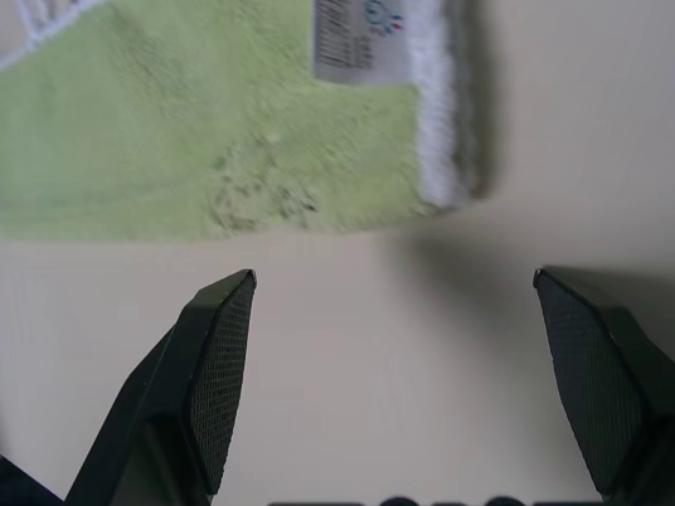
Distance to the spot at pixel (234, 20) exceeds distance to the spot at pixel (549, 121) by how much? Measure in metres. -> 0.053 metres
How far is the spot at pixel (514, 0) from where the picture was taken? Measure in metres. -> 0.142 metres
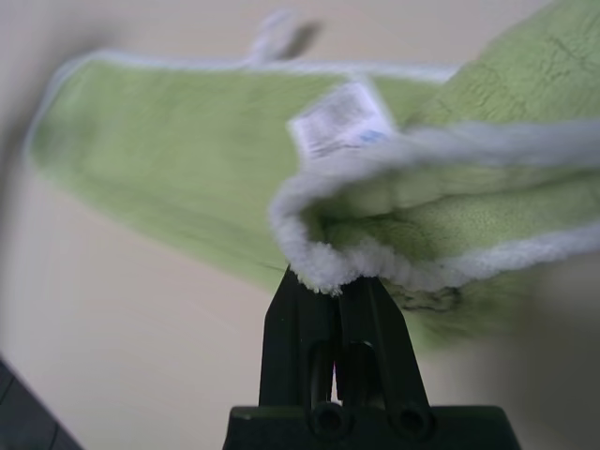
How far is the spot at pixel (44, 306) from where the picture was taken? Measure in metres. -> 0.306 metres
